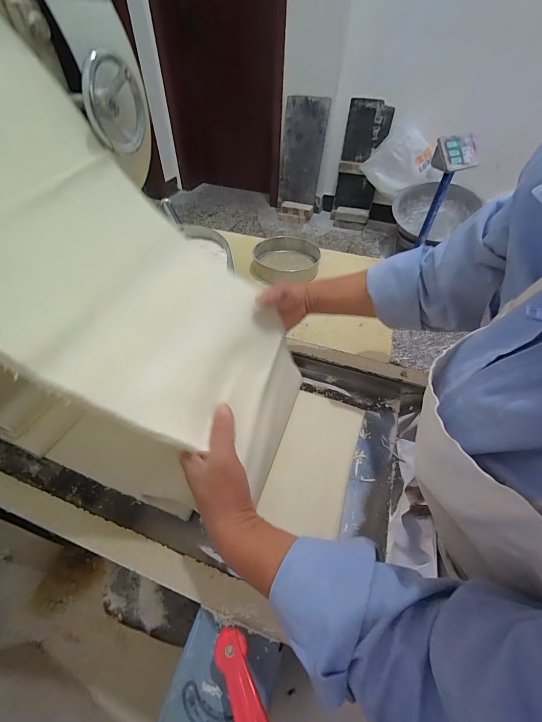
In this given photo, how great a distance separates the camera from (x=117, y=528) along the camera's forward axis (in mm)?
346

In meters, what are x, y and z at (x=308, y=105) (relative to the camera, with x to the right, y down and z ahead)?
(0.249, -1.683, 1.981)

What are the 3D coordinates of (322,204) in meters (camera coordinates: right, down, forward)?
(0.420, -1.287, 2.451)

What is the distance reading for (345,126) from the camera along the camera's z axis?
208.4cm

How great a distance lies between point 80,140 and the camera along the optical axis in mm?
337

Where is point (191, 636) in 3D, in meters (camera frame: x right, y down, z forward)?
(-0.080, 0.276, 0.285)

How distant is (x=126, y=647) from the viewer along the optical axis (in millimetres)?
699

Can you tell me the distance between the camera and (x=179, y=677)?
264mm

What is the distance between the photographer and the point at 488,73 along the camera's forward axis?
1765 millimetres

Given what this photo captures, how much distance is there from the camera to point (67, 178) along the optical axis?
325 mm

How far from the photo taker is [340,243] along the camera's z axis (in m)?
2.17

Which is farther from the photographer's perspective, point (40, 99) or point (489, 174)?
point (489, 174)

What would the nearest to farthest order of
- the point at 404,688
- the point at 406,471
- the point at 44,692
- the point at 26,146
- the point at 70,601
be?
the point at 404,688 → the point at 26,146 → the point at 406,471 → the point at 44,692 → the point at 70,601

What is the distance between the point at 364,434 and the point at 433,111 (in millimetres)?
2428

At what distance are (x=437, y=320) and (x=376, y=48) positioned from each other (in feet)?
7.39

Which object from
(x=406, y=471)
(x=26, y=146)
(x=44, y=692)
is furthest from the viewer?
(x=44, y=692)

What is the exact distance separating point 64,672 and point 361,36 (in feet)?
9.53

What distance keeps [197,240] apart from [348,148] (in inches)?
81.20

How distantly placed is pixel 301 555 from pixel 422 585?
89 millimetres

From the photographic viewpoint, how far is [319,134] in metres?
2.10

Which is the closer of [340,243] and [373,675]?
[373,675]

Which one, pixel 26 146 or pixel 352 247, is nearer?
pixel 26 146
